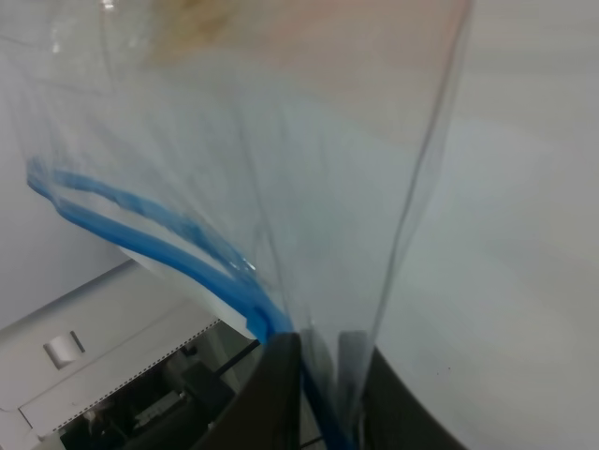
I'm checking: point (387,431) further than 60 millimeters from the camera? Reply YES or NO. YES
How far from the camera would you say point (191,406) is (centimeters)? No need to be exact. Point (191,406) is at a depth of 57 centimeters.
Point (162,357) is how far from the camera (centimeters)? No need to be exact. Point (162,357) has a depth from the camera of 137 centimeters.
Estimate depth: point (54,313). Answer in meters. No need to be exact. Looking through the camera, point (54,313) is about 1.17 meters away.
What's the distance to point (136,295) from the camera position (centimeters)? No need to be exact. Point (136,295) is at a depth of 125 centimeters.
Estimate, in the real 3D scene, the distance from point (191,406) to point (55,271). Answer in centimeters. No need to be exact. The distance separating point (191,406) and point (55,271) is roughly 37 centimeters.
